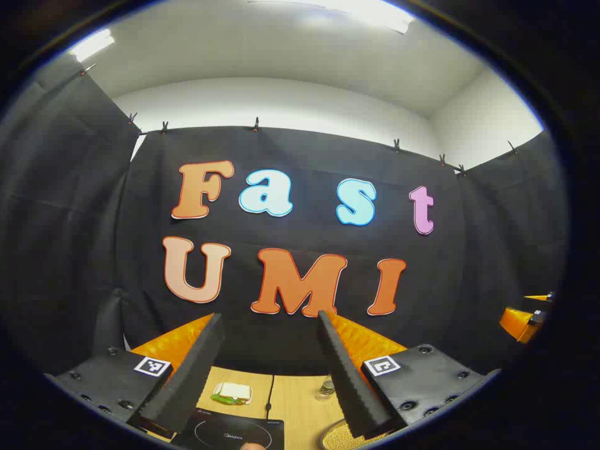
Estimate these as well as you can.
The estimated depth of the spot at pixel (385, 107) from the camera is 161 centimetres.
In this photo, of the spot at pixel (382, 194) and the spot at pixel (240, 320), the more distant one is the spot at pixel (382, 194).
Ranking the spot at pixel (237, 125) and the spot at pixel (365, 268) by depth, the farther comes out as the spot at pixel (237, 125).
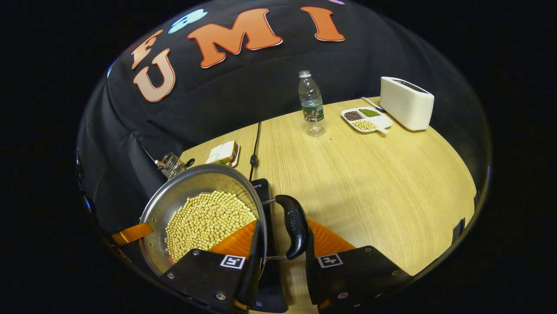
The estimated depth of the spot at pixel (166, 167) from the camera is 38 centimetres.
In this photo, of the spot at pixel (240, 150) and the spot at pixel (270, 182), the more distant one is the spot at pixel (240, 150).
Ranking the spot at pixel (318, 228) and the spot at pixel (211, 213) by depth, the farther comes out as the spot at pixel (211, 213).
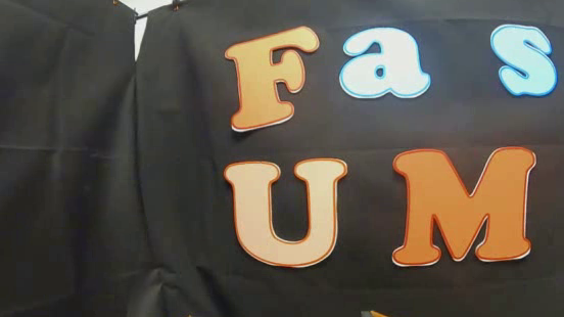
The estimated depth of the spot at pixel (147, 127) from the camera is 98 centimetres.
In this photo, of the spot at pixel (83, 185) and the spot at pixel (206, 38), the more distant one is the spot at pixel (206, 38).
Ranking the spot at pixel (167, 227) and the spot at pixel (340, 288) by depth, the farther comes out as the spot at pixel (167, 227).
